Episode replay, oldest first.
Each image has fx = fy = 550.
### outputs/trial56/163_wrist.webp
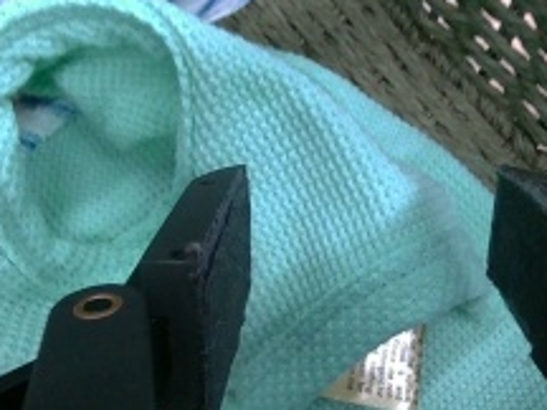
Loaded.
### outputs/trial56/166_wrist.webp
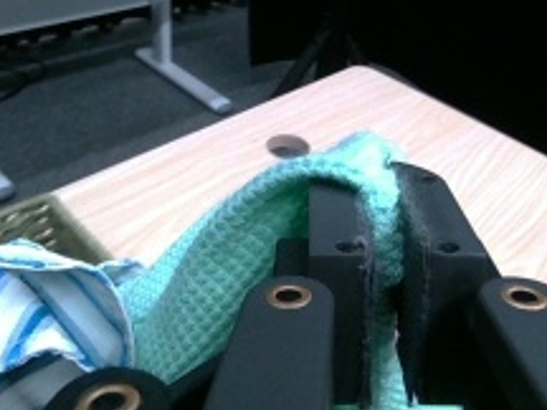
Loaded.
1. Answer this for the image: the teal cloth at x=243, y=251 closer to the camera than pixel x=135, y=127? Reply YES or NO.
YES.
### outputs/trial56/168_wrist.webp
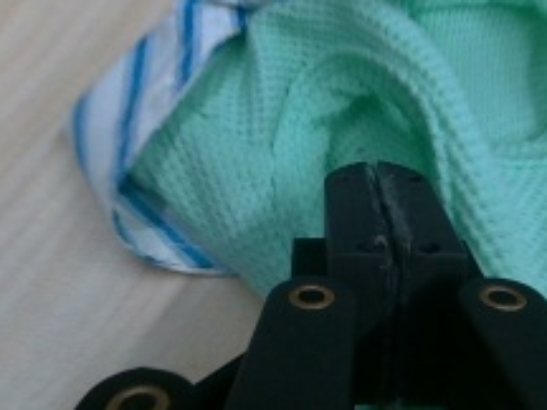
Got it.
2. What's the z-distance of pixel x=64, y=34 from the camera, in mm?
152 mm.
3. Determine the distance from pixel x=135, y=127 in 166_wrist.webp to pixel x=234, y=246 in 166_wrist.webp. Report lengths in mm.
1746 mm.
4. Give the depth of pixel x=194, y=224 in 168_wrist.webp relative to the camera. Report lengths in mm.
129 mm.
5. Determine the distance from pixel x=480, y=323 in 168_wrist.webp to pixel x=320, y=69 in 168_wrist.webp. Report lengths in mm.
67 mm.
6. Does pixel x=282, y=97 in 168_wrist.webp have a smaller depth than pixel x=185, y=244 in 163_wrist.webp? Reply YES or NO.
NO.
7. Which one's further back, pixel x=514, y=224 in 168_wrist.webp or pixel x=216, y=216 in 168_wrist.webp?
Pixel x=216, y=216 in 168_wrist.webp.
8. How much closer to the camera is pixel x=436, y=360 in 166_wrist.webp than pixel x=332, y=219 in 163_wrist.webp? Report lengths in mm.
31 mm.
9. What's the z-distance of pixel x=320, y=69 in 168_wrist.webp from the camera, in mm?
115 mm.
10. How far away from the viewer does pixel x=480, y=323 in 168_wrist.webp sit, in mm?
66 mm.
